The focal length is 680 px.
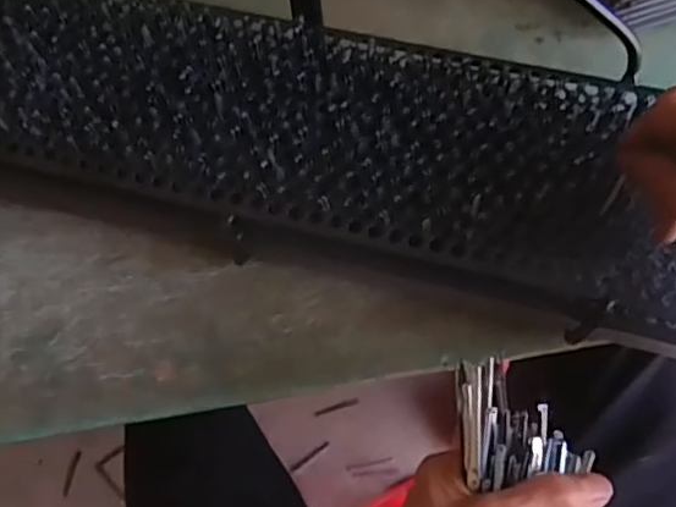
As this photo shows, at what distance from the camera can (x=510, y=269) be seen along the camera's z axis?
1.248 feet

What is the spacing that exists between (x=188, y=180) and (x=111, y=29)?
0.114 meters

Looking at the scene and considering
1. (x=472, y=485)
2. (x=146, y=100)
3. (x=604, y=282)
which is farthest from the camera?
(x=146, y=100)

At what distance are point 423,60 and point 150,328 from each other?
0.245 meters

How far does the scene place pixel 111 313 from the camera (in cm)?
45.9

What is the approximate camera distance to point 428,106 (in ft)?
1.329

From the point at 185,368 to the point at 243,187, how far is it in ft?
0.426

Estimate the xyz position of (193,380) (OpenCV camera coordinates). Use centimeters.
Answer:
(-9.4, 8.3, 44.0)

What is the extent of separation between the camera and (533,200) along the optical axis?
1.257 ft

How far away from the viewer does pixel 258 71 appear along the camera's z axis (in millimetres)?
416

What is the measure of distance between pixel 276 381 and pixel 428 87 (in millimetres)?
207

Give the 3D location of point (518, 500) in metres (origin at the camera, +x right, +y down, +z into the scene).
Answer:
(0.078, 0.107, 0.291)

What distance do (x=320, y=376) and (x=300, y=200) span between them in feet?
0.397

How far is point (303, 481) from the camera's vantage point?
100.8 cm

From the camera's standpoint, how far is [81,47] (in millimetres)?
429

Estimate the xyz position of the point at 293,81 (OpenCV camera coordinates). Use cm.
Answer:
(-2.6, -10.2, 41.3)

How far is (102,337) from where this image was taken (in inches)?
17.85

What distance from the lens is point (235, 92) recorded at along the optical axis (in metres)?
0.410

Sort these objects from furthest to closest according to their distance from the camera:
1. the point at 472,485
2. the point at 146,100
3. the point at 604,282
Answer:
1. the point at 146,100
2. the point at 604,282
3. the point at 472,485

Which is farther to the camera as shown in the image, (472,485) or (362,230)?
(362,230)

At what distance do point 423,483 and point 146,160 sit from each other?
23.8 centimetres

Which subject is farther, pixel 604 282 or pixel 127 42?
pixel 127 42

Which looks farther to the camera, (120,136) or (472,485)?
(120,136)
